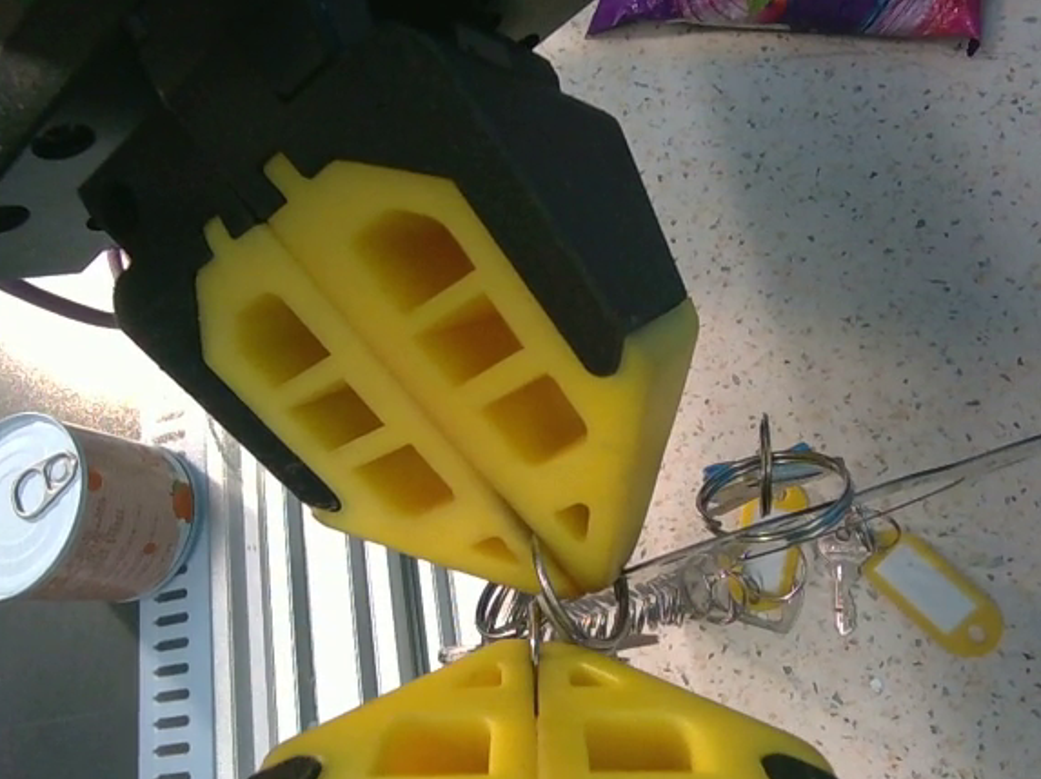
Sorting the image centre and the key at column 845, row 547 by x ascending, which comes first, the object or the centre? the centre
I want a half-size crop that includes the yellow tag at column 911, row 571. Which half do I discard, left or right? left
